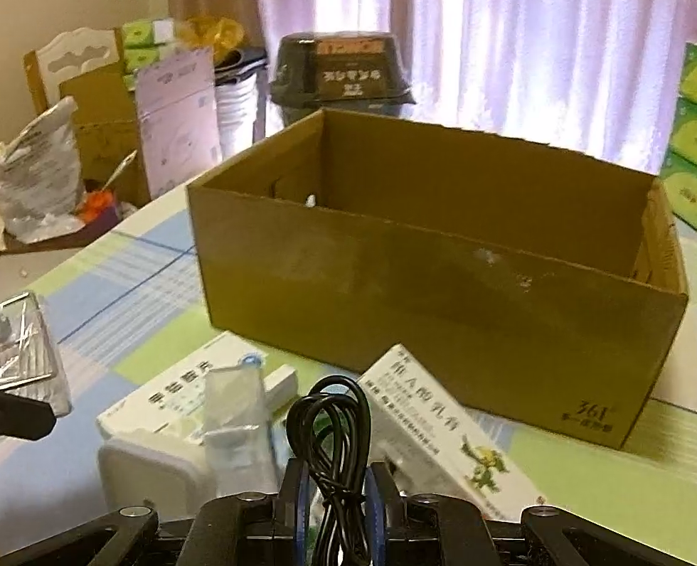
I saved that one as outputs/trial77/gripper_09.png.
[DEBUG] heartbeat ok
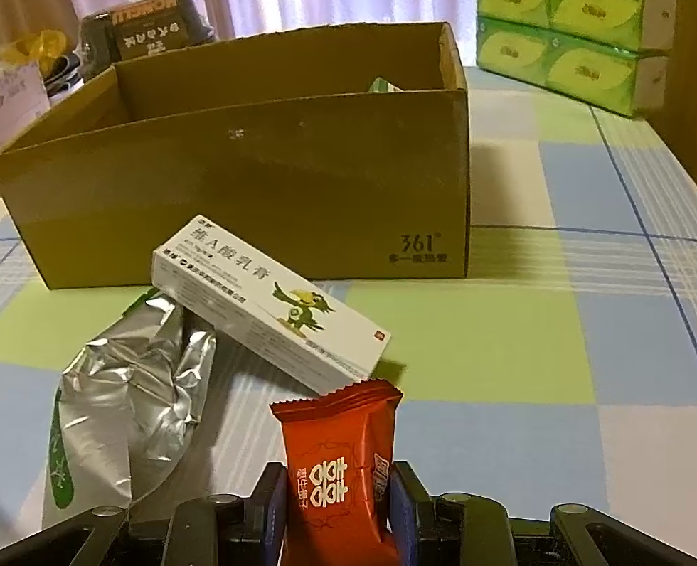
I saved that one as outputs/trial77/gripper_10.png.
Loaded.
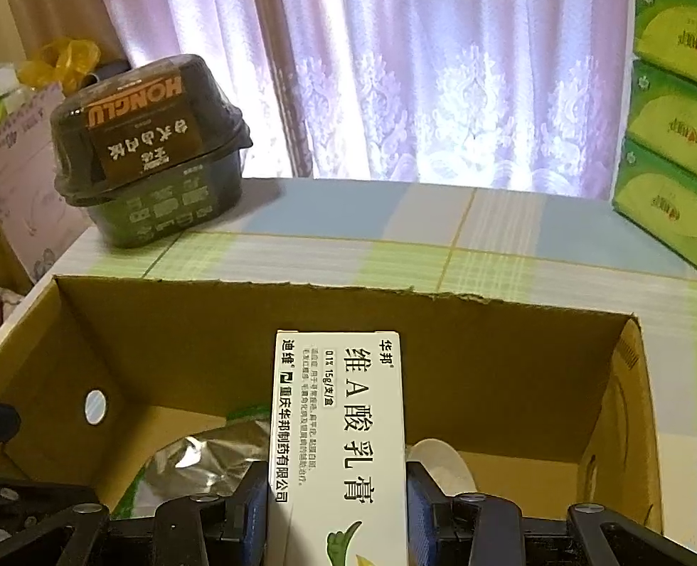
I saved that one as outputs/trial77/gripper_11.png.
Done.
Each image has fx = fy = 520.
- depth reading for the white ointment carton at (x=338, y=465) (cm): 12
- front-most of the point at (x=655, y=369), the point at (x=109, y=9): point at (x=655, y=369)
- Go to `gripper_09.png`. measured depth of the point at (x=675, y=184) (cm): 72
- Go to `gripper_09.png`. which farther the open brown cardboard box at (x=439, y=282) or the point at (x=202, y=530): open brown cardboard box at (x=439, y=282)
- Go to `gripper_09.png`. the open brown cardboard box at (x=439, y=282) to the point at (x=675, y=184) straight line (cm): 60
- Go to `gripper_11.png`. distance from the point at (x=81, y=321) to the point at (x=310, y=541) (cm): 31
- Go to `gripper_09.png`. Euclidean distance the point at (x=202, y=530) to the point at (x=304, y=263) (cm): 32
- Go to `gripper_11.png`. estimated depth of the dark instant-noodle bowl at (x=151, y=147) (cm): 54
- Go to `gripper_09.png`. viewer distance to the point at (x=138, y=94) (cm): 134
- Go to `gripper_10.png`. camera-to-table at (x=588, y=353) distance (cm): 32
